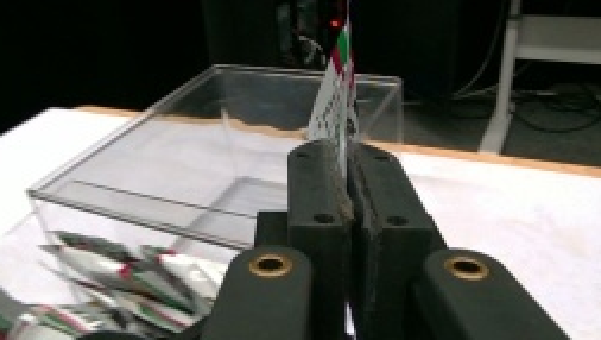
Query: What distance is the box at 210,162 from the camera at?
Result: Maybe 0.427 metres.
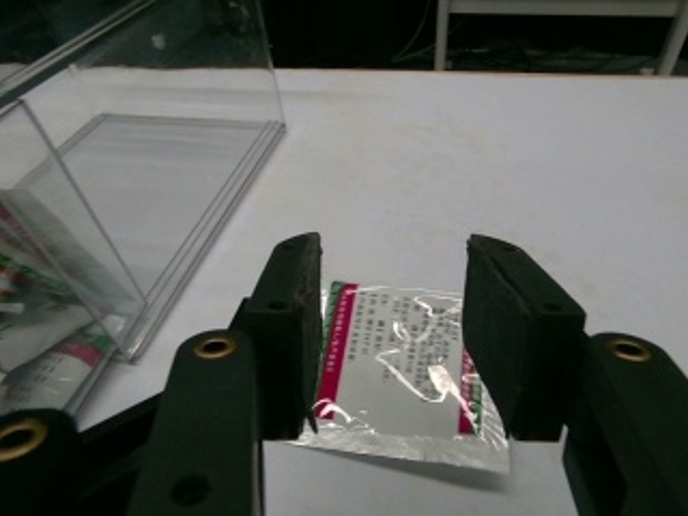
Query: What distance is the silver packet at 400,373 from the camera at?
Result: Maybe 0.182 metres.
